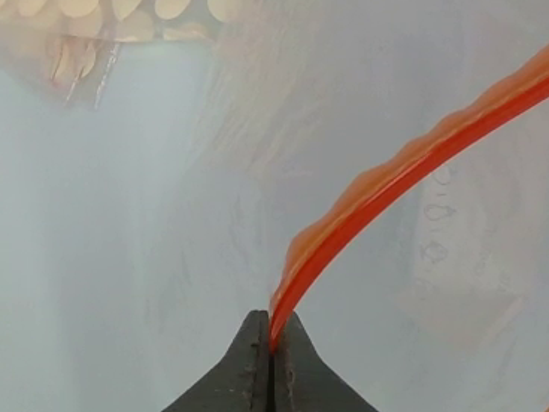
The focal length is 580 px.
**Question:** Who's closer to the camera, the spot at pixel (228, 326) or the spot at pixel (66, 181)?
**Answer:** The spot at pixel (228, 326).

**Question:** Distance of the spot at pixel (457, 150) from the lens? (in cm)
**Answer:** Approx. 29.8 cm.

**Question:** How far from the camera would you say the spot at pixel (436, 291) is? (in cm)
**Answer:** Approx. 29.7 cm.

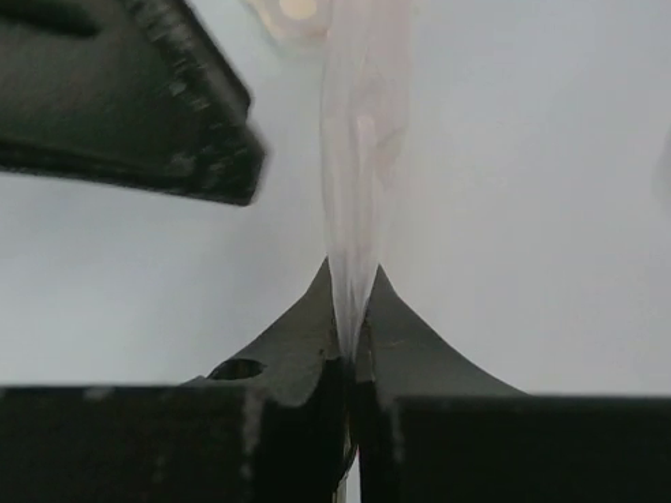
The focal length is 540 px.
**Question:** Who's closer to the camera, the spot at pixel (17, 338) or the spot at pixel (164, 218)?
**Answer:** The spot at pixel (17, 338).

**Question:** Distance of the spot at pixel (194, 306) from the lens? (in cm)
**Answer:** Approx. 37.2 cm.

**Question:** How far from the camera would you say the spot at pixel (165, 273) is? (in cm)
**Answer:** Approx. 38.5 cm.

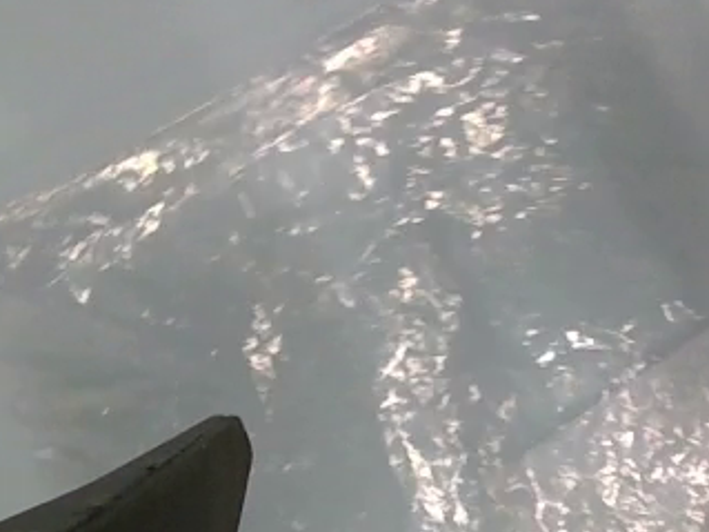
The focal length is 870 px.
**Question:** Who's closer to the camera, the spot at pixel (296, 497) or the spot at pixel (50, 526)?
**Answer:** The spot at pixel (50, 526).

**Question:** Distance of the spot at pixel (150, 194) from the lens? (in cm)
**Answer:** Approx. 30.6 cm.

**Question:** How far from the camera would you say the spot at pixel (61, 63) is? (in cm)
**Answer:** Approx. 31.4 cm.

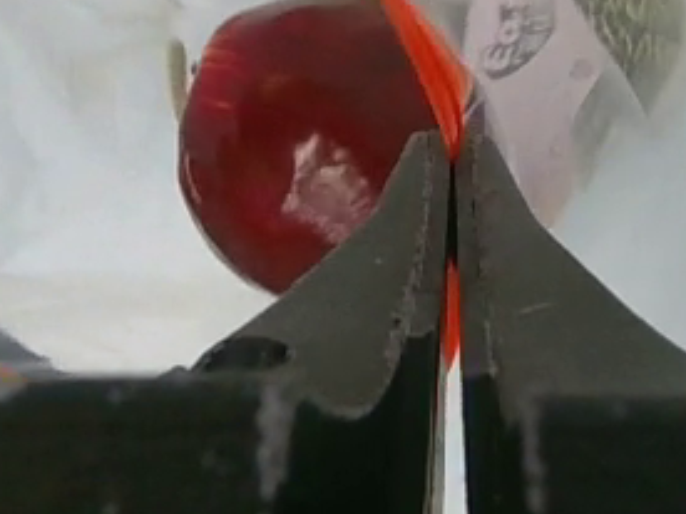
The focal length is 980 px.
**Question:** Who's closer to the camera, the spot at pixel (113, 306) or the spot at pixel (254, 244)?
**Answer:** The spot at pixel (254, 244).

**Question:** Distance of the spot at pixel (78, 157) from the lens? (in cm)
**Answer:** Approx. 45.9 cm.

**Question:** How far from the camera would you say the spot at pixel (88, 224) is? (in cm)
**Answer:** Approx. 46.2 cm.

